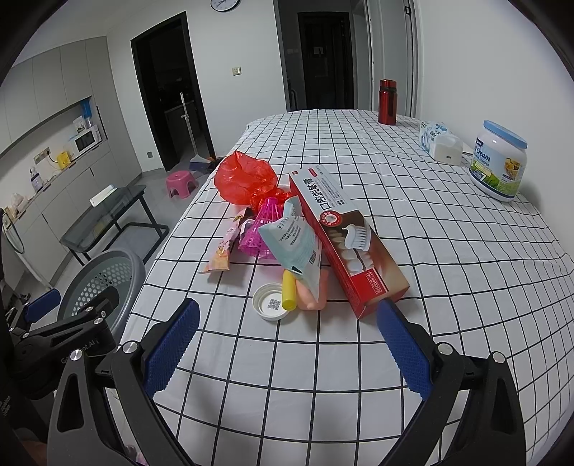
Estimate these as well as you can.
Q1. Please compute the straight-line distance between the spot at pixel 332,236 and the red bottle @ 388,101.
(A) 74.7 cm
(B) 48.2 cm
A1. A

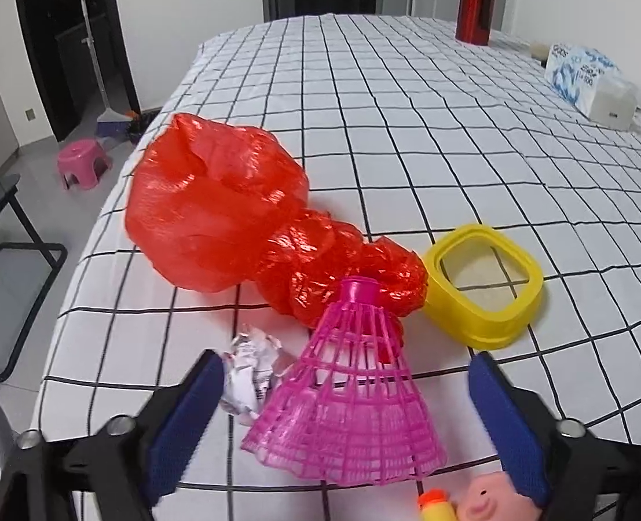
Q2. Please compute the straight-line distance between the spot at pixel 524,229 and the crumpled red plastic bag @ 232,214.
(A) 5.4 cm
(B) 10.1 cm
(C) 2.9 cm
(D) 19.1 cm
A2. D

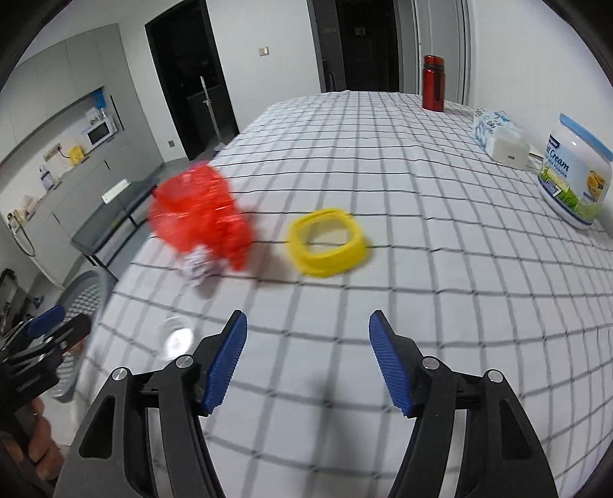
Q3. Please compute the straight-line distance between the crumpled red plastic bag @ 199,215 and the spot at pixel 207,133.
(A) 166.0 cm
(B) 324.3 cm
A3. B

